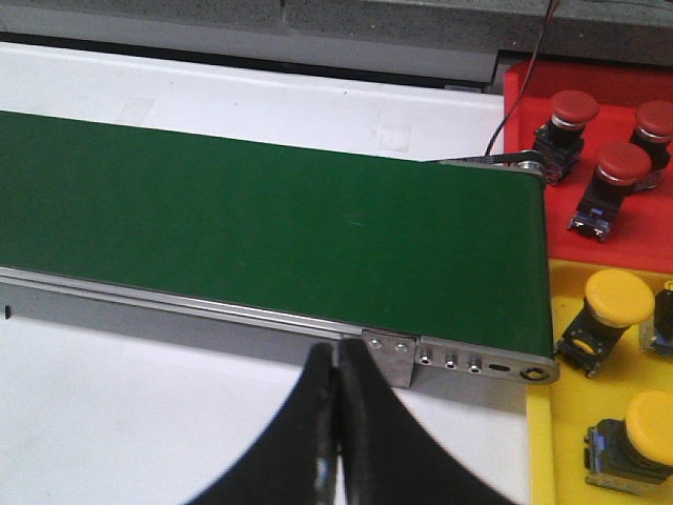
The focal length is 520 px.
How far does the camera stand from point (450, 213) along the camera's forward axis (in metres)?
0.363

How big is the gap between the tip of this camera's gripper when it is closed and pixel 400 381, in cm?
24.6

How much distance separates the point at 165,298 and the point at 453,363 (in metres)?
0.183

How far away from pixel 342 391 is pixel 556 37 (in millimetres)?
496

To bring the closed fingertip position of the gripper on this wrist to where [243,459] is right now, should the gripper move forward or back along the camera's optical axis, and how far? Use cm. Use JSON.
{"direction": "back", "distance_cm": 4.4}

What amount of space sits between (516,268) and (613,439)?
4.29 inches

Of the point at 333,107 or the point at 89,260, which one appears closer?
the point at 89,260

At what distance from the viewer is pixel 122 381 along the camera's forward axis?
369 mm

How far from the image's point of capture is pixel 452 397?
35.5cm

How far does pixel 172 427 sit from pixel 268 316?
10.6 cm

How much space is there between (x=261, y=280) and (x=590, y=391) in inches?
9.17

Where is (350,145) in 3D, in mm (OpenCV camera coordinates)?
(17, -94, 516)

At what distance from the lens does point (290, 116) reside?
54.9 cm

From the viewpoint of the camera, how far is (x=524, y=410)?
1.139ft

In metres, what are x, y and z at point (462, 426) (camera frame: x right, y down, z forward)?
(0.085, 0.122, 0.343)

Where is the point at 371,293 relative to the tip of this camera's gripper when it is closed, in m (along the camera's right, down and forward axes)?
(0.021, 0.001, 0.209)

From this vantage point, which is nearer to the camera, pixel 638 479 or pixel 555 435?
pixel 638 479

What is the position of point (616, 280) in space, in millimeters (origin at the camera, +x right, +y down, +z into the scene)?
(171, 24, 316)

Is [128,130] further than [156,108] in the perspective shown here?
No

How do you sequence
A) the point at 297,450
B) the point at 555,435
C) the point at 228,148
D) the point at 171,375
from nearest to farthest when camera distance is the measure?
the point at 297,450 → the point at 555,435 → the point at 171,375 → the point at 228,148

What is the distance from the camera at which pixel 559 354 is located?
1.202 feet

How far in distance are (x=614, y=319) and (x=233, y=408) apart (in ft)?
0.808

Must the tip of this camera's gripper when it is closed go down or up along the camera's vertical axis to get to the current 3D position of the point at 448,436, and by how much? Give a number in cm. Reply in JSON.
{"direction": "down", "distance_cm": 9.5}

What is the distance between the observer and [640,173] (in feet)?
1.224

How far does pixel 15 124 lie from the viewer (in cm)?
44.2

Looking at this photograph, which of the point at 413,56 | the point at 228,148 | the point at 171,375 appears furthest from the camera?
the point at 413,56

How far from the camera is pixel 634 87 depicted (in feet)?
1.697
